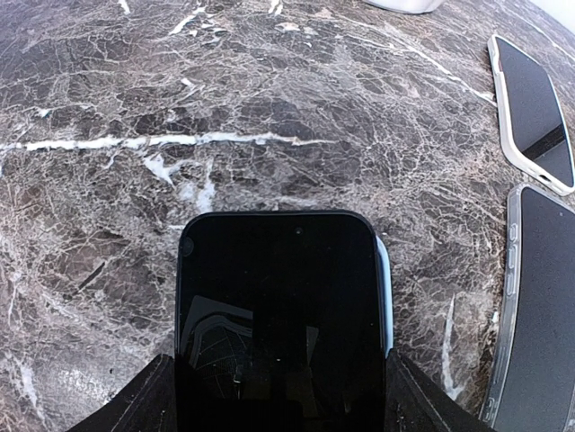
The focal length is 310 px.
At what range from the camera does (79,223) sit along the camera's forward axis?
0.12 metres

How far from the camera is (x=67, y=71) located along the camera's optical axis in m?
0.16

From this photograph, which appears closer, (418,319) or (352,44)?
(418,319)

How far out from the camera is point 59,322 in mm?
107

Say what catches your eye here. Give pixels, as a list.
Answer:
- clear phone case (544, 306)

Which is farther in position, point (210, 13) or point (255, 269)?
point (210, 13)

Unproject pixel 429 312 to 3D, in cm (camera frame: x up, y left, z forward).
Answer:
(-4.3, -6.8, 12.4)

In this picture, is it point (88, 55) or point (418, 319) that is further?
point (88, 55)

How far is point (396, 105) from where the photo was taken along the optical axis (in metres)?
0.17

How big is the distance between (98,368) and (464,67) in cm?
29.8

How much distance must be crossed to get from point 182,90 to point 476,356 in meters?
0.20

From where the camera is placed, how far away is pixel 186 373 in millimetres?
94

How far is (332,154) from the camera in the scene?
14.7 centimetres

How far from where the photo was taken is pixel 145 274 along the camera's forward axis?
119mm

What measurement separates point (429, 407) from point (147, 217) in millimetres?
126

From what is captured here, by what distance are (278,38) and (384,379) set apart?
0.638 ft

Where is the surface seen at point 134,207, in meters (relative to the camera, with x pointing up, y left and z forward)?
(0.004, 0.065, 0.129)

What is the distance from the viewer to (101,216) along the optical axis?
0.13 m
